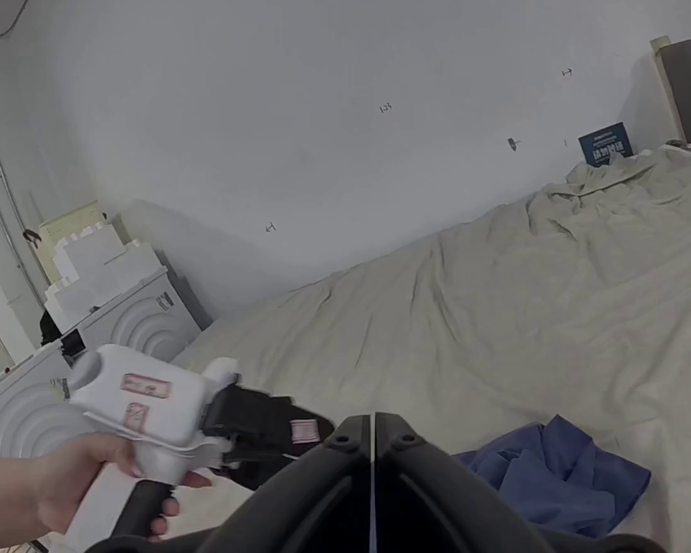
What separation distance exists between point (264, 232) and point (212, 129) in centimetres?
49.2

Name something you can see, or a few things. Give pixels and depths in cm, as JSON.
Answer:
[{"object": "shirt", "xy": [564, 480], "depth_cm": 23.7}]

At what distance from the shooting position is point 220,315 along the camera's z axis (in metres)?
1.782

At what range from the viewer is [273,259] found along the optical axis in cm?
152.5

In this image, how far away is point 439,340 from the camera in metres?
0.578

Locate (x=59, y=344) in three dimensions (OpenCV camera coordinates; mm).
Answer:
(-1068, 255, 1063)

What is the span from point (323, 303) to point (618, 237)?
0.790 metres

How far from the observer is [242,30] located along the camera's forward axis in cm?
114.3

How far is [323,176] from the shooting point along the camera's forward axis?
130.2 cm

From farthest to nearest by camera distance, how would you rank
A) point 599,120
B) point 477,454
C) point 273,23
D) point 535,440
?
1. point 273,23
2. point 599,120
3. point 477,454
4. point 535,440

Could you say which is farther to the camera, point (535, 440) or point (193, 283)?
point (193, 283)

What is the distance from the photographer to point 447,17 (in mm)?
931

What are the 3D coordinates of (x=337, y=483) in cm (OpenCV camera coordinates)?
(-0.2, 4.8, 7.5)

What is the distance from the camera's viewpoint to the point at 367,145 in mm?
1200

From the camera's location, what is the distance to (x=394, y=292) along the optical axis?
0.872 metres

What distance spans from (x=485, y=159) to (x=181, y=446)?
3.801 ft

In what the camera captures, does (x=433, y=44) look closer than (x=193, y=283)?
Yes

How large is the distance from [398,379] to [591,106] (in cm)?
106.0
